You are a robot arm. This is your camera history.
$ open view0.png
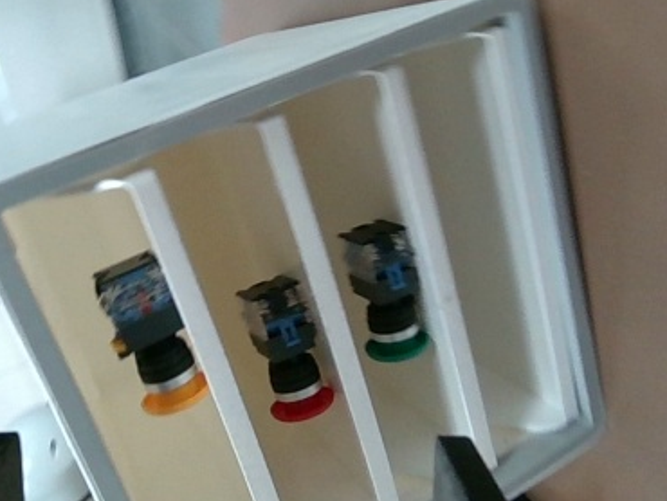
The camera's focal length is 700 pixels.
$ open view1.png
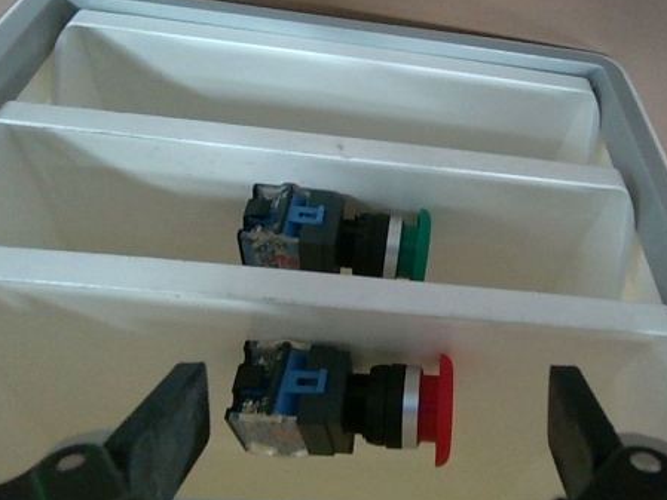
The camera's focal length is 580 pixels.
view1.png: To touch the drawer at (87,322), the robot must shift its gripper 10 centimeters to the left, 1 centimeter up and 3 centimeters forward.
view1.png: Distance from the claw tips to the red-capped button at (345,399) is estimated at 4 centimeters.
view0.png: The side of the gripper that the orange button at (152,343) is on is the left.
